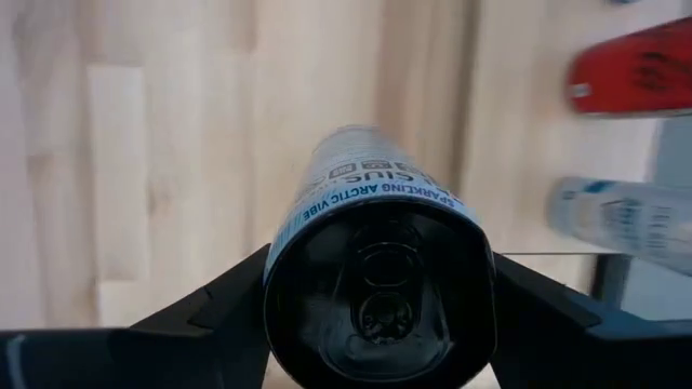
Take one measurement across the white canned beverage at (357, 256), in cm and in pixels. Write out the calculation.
Actual span ≈ 4.9 cm
Edges: (268, 256), (491, 256)
Span in the image = 491 − 268 = 223 px
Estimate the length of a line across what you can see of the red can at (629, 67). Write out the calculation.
Actual span ≈ 5.9 cm
Edges: (629, 35), (629, 115)
Span in the image = 115 − 35 = 80 px
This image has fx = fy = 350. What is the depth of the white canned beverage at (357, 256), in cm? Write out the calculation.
Depth = focal length × actual span ÷ span in the image = 350 × 4.9 ÷ 223 = 7.7 cm
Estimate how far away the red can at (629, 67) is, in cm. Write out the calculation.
Depth = focal length × actual span ÷ span in the image = 350 × 5.9 ÷ 80 = 25.8 cm
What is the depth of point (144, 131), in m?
0.297
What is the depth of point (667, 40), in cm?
22.8
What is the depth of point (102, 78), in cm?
28.4
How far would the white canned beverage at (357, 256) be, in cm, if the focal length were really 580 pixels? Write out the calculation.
Depth = focal length × actual span ÷ span in the image = 580 × 4.9 ÷ 223 = 12.7 cm
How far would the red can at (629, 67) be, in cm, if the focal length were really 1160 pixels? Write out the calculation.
Depth = focal length × actual span ÷ span in the image = 1160 × 5.9 ÷ 80 = 85.5 cm
